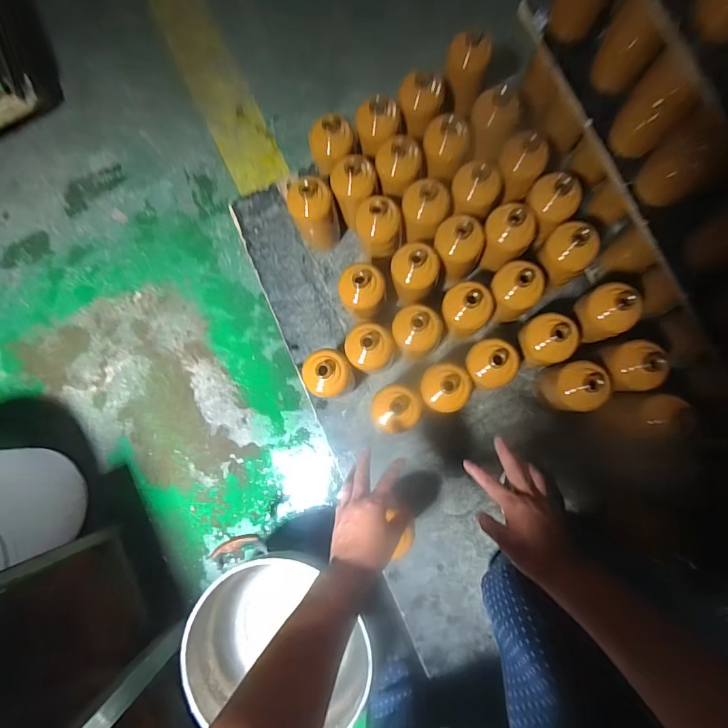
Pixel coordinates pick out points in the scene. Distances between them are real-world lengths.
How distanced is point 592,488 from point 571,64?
0.724m

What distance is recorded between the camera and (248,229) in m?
0.905

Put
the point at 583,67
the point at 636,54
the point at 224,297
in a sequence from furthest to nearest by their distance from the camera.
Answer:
1. the point at 224,297
2. the point at 583,67
3. the point at 636,54

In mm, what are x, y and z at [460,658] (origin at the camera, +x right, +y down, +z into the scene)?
(178, 546, 788)

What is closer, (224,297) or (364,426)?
(364,426)

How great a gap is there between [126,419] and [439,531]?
74.8cm

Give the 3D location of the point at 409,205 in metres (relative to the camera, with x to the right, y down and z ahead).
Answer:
(0.079, -0.274, 0.736)

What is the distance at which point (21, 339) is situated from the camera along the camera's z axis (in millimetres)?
1026

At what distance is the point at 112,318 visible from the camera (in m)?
1.030

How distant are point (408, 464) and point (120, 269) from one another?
2.716ft

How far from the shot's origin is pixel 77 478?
96.3 cm

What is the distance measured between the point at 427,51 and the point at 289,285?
0.708m

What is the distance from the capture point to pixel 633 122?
61.6cm

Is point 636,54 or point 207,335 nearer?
point 636,54

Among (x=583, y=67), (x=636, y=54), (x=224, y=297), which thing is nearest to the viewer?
(x=636, y=54)

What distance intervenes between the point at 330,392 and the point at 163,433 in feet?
1.667

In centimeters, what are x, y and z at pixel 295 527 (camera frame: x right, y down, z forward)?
(-15.3, 36.6, 95.2)

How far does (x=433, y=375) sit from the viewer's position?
0.694 metres

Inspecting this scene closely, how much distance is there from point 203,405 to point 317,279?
1.330 ft

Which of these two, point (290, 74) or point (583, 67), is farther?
point (290, 74)

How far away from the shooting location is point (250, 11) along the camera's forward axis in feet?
3.412

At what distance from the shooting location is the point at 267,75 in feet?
3.414

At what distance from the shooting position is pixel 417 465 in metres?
0.834
